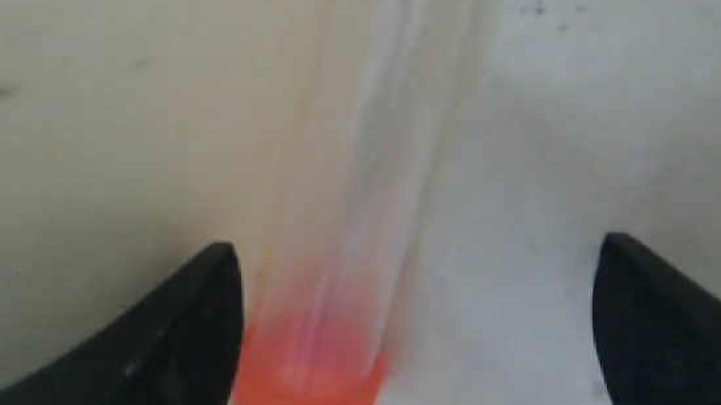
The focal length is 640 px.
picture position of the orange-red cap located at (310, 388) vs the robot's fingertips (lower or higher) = lower
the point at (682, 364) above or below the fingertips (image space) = below
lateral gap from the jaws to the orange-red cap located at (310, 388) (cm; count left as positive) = +2.2
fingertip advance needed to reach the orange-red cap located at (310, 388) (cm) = 0.5
